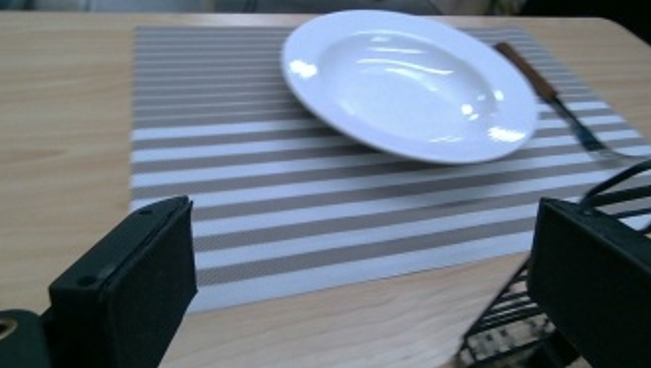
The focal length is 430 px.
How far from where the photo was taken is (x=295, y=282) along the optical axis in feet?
0.800

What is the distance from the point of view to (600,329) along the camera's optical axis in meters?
0.077

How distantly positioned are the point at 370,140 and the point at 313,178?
49mm

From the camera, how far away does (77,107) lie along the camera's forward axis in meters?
0.316

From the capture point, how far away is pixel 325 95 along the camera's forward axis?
320 mm

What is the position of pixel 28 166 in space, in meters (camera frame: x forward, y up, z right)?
(0.272, 0.011, -0.190)

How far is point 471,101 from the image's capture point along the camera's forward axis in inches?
14.81

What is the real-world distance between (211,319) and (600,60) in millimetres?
530

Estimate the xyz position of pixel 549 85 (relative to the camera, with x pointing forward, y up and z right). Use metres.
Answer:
(0.428, 0.098, 0.224)

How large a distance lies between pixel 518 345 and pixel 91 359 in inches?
8.86

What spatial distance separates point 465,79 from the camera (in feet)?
1.274

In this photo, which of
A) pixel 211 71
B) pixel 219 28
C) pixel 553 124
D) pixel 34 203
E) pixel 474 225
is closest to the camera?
pixel 34 203

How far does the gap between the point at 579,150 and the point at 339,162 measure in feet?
0.728

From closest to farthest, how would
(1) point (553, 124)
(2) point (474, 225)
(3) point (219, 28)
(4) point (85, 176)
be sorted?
(4) point (85, 176)
(2) point (474, 225)
(1) point (553, 124)
(3) point (219, 28)

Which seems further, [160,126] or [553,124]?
[553,124]

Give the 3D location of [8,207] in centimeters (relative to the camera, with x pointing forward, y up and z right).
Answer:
(25.0, -1.4, -18.7)

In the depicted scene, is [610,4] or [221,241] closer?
[221,241]

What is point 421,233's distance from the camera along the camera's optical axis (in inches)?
11.16

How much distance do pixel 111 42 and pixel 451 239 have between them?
1.092 feet

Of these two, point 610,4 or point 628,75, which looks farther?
point 610,4

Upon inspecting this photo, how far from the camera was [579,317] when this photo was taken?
0.083 metres

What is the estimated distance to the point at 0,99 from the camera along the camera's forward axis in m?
0.310

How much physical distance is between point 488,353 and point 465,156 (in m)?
0.128
